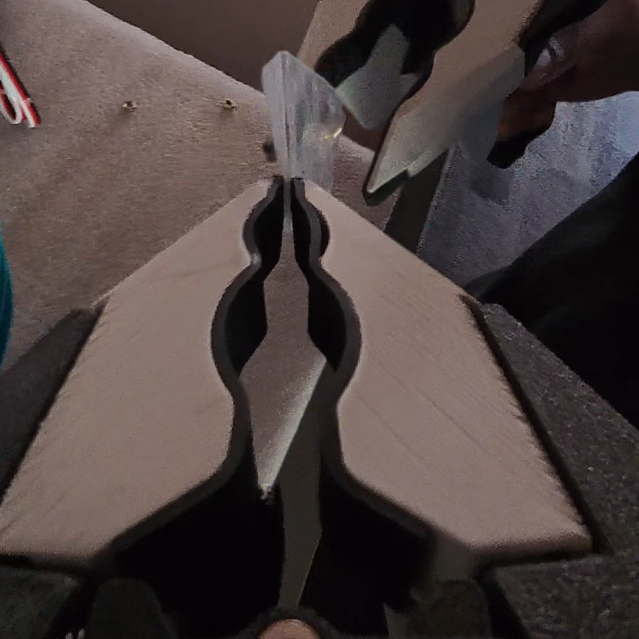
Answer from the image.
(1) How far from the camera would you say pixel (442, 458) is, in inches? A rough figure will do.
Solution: 3 in
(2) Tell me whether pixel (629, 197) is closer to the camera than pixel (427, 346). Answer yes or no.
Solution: No
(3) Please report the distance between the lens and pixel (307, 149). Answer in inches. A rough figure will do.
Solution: 6 in
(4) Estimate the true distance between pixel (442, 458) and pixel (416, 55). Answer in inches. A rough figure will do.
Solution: 8 in
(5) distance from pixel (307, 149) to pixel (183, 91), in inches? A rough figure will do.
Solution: 7 in
